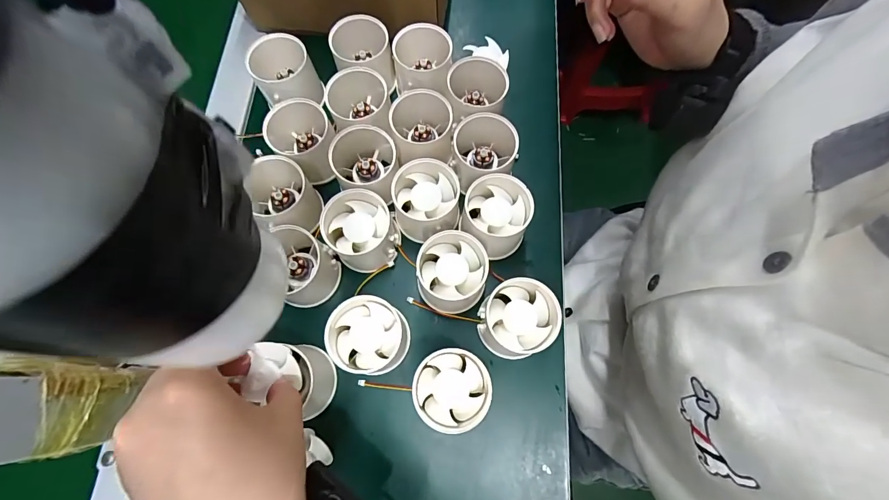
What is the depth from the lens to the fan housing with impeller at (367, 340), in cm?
28.5
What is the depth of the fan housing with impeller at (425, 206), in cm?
31.1
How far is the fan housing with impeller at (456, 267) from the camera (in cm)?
30.0
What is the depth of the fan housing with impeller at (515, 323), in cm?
28.4
